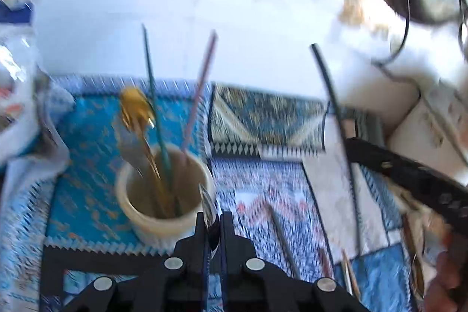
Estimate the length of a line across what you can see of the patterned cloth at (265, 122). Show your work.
Physical size ≈ 11.6 cm
Endpoints: (262, 158), (268, 93)
Size in pixels = sqrt((268 - 262)^2 + (158 - 93)^2) = 65 px
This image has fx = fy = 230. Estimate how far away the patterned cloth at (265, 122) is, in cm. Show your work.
Distance = focal length * physical size / size in pixels = 230 * 11.6 / 65 = 41.0 cm
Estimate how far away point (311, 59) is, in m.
0.340
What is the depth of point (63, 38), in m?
0.249
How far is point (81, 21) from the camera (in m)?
0.238
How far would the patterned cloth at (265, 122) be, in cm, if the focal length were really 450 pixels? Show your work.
Distance = focal length * physical size / size in pixels = 450 * 11.6 / 65 = 80.3 cm
